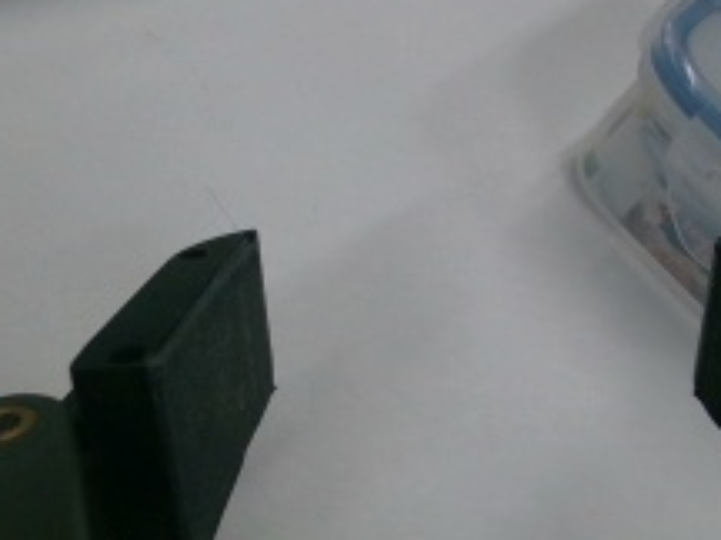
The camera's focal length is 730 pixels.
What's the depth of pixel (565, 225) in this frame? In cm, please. 19.3 cm
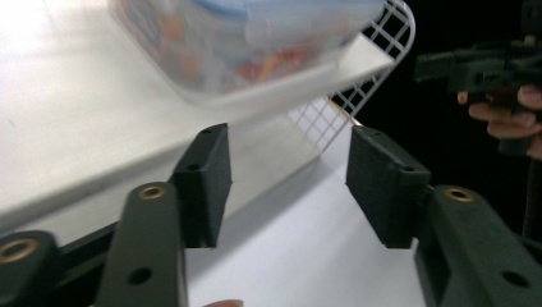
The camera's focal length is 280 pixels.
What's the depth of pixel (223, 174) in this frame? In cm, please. 9.8 cm
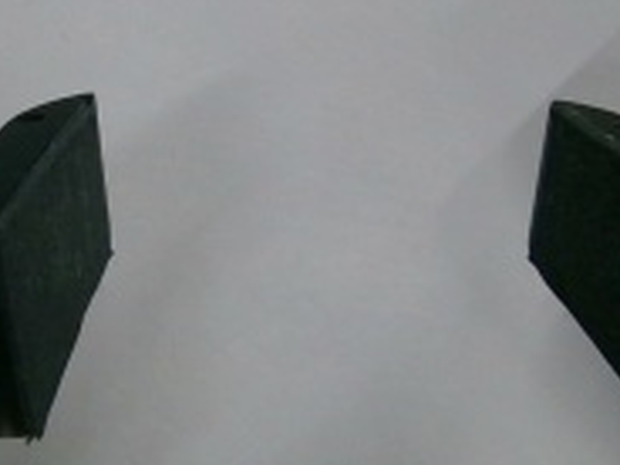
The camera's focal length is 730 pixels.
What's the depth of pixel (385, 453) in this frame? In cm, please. 16.3 cm
